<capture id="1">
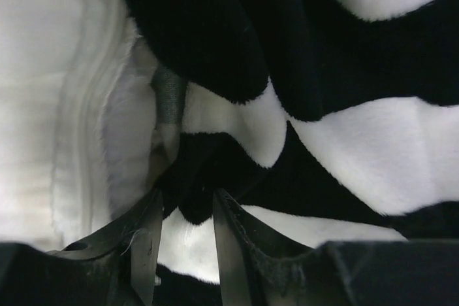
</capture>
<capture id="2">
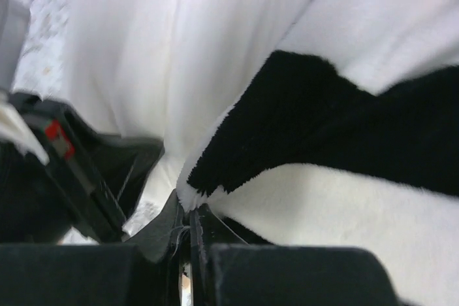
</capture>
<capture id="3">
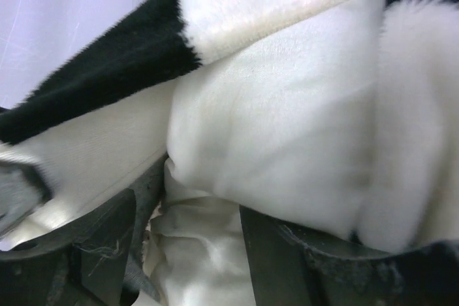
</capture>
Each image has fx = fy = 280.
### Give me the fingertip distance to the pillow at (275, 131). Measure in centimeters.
7 cm.

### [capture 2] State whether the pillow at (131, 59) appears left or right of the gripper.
Left.

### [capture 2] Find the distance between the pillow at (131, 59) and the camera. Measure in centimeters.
23 cm.

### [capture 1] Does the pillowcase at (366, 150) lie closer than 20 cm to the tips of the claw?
Yes.

